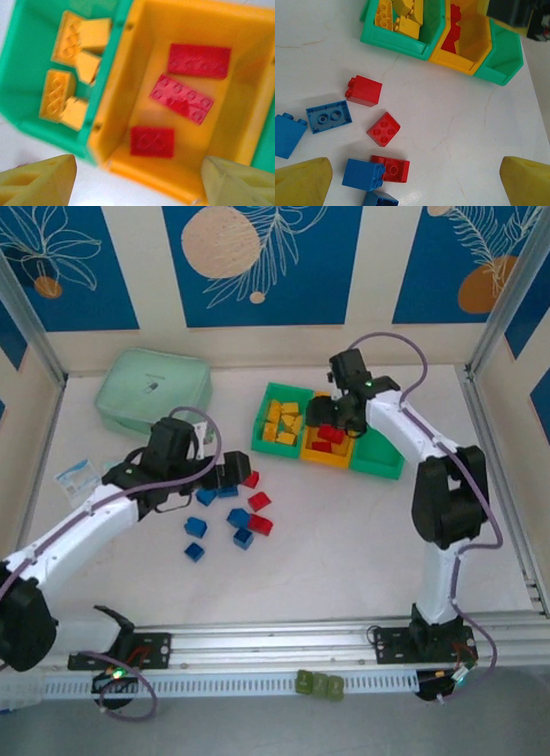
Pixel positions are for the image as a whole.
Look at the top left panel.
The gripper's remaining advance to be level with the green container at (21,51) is 11 cm.
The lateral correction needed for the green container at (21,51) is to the left.
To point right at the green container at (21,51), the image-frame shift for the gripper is up.
